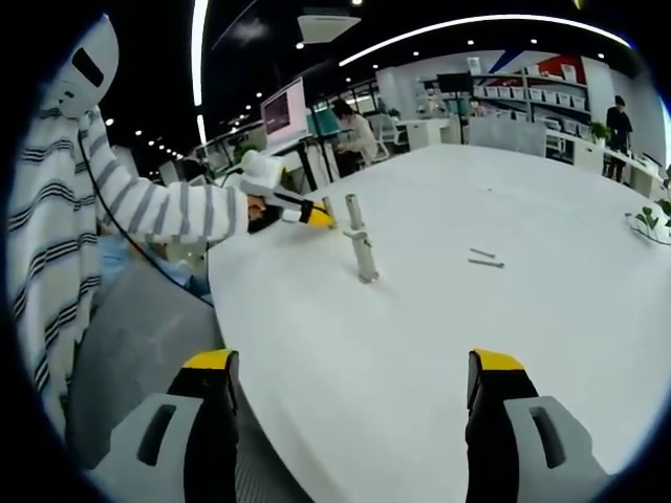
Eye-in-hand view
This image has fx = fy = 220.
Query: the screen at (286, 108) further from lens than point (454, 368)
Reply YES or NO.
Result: YES.
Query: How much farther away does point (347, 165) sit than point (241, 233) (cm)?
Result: ~198.6 centimeters.
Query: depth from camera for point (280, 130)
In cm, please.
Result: ~81.0 centimeters.
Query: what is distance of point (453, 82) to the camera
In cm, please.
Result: ~248.4 centimeters.
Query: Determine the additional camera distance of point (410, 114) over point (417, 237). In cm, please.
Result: ~404.5 centimeters.
